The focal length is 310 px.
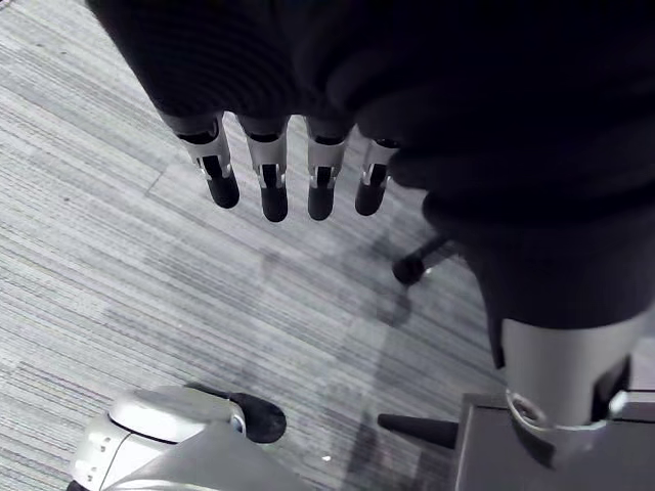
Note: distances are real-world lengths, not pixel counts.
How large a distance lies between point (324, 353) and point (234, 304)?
0.202m

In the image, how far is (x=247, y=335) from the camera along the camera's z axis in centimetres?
57.6

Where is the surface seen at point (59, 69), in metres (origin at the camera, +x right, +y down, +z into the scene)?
(-0.540, -0.367, 0.591)

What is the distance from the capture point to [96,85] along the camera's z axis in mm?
608

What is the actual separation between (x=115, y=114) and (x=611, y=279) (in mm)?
788

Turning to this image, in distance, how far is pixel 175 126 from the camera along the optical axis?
8.2 centimetres

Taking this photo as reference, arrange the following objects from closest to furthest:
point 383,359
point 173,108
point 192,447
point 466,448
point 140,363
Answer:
point 173,108
point 192,447
point 466,448
point 140,363
point 383,359

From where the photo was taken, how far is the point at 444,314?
75.1 centimetres

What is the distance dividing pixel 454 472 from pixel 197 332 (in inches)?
17.54

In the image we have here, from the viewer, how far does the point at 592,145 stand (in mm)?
37

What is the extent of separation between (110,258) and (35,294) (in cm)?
11.2

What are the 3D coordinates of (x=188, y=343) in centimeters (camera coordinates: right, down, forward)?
(-25.7, 15.1, 53.8)

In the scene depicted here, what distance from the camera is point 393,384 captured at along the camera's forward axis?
2.144 feet

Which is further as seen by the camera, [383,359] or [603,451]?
[383,359]

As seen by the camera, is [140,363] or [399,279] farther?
[399,279]

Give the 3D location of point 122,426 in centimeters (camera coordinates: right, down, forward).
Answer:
(-15.4, 12.1, 22.1)

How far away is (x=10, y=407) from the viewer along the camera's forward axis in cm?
43.5

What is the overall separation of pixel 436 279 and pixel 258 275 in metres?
0.437

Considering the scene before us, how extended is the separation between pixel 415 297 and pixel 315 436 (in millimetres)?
365

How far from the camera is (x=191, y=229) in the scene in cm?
59.3

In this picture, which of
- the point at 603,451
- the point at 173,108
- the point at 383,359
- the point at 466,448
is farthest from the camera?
the point at 383,359

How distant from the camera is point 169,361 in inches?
20.52
